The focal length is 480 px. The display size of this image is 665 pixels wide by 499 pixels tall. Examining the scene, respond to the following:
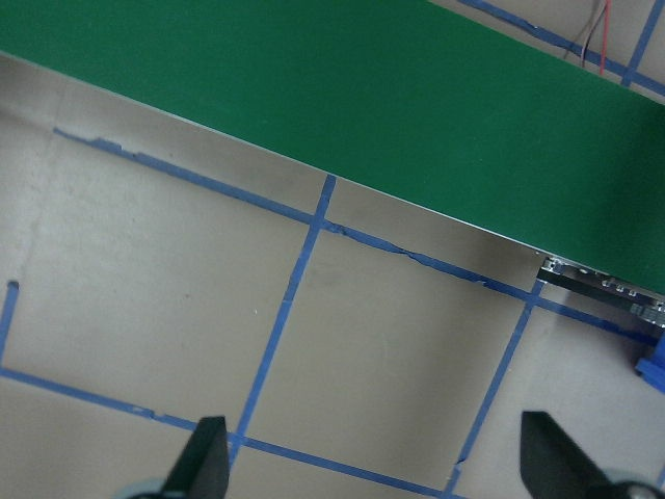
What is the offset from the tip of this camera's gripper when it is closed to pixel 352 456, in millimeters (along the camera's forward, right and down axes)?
(357, 8, 164)

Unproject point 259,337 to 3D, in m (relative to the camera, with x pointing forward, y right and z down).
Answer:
(0.484, -0.076, 0.088)

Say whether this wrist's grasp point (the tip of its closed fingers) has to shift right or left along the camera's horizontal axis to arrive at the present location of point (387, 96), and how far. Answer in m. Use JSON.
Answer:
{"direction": "right", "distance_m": 0.029}

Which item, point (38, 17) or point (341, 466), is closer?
point (38, 17)

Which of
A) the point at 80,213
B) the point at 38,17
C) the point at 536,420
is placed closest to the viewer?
the point at 536,420

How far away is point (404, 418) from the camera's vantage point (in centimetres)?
51.4

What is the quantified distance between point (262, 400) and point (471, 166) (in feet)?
1.009

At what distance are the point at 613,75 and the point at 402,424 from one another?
40.8cm

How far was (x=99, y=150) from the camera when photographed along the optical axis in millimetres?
438

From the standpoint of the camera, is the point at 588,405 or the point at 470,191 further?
the point at 588,405

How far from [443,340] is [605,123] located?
25.0cm

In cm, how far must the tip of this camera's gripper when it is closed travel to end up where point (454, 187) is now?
27.5

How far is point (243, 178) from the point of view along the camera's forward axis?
1.488ft

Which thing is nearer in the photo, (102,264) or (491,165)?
(491,165)

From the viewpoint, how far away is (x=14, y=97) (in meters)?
0.424

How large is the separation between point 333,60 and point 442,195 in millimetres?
138

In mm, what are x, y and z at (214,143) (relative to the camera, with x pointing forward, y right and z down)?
(446, -111, -97)

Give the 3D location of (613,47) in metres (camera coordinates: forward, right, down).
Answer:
(0.457, 0.265, -0.192)

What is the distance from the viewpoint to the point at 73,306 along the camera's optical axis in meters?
0.463

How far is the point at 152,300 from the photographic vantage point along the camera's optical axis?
46.8 centimetres

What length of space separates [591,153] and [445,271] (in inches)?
6.62

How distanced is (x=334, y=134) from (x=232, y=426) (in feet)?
1.037

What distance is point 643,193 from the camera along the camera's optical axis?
411mm

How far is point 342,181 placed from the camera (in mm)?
462

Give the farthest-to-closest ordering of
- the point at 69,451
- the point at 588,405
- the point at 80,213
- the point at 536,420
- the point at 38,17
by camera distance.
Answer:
the point at 588,405
the point at 69,451
the point at 80,213
the point at 38,17
the point at 536,420

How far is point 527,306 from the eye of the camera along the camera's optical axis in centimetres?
50.1

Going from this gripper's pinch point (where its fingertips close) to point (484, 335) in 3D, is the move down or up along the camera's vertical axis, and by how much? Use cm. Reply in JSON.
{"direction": "down", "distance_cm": 3.2}
